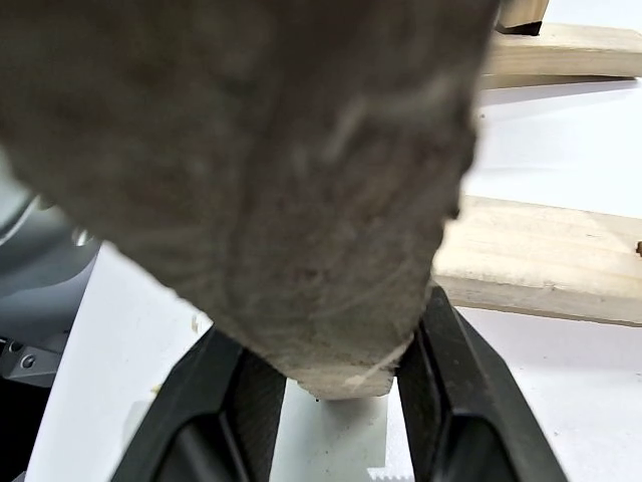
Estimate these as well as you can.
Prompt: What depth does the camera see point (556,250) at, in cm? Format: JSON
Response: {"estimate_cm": 11.7}

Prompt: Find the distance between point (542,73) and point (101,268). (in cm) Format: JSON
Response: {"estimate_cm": 29.6}

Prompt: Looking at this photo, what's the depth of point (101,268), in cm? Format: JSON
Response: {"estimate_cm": 15.5}

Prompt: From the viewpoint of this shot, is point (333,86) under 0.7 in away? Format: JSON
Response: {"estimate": false}

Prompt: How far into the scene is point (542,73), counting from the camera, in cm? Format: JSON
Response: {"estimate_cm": 20.6}

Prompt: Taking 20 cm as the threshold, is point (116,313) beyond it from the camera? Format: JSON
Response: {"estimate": false}

